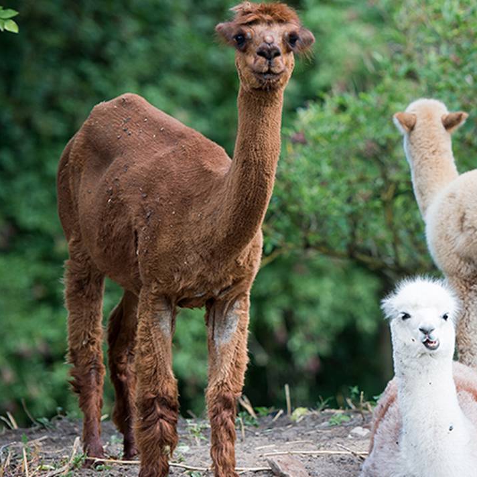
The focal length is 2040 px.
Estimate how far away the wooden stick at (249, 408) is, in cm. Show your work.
Edges: (240, 396), (256, 418)
Real span ≈ 19.9 cm
Span in the image = √((256 - 240)² + (418 - 396)²) = 27 px
Depth = focal length × real span / span in the image = 2040 × 19.9 / 27 = 1503.6 cm
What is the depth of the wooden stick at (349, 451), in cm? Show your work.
Edges: (336, 445), (366, 456)
Real span ≈ 18.2 cm
Span in the image = √((366 - 336)² + (456 - 445)²) = 32 px
Depth = focal length × real span / span in the image = 2040 × 18.2 / 32 = 1160.2 cm
